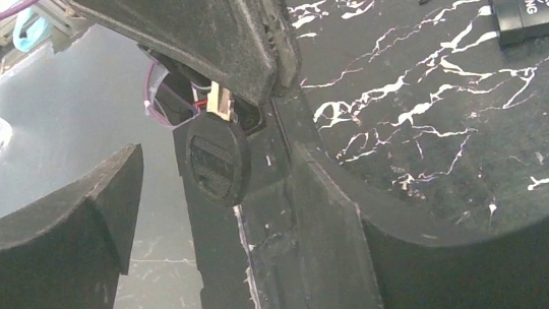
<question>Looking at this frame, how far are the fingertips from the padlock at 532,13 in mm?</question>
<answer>Approximately 322 mm.</answer>
